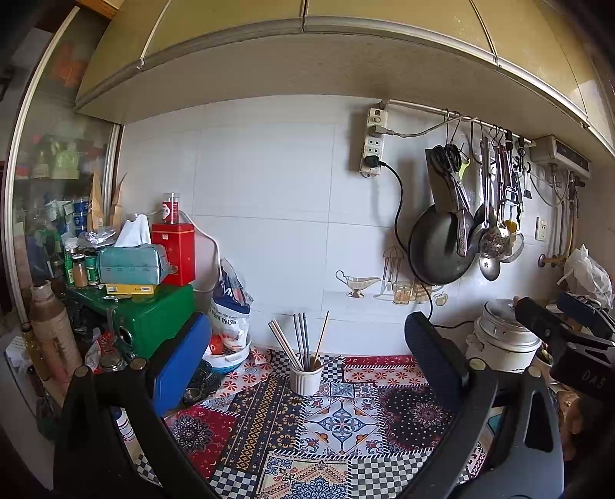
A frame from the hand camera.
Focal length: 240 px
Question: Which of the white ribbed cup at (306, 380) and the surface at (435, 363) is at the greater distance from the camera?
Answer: The white ribbed cup at (306, 380).

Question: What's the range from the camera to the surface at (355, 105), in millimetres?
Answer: 594 millimetres.

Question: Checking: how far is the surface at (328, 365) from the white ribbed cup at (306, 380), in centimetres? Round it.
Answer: 18 centimetres.

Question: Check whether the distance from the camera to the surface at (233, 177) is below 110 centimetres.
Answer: Yep.

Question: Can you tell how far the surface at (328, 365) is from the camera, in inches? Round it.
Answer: 28 inches.

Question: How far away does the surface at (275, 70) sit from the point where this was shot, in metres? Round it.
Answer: 0.46 metres.

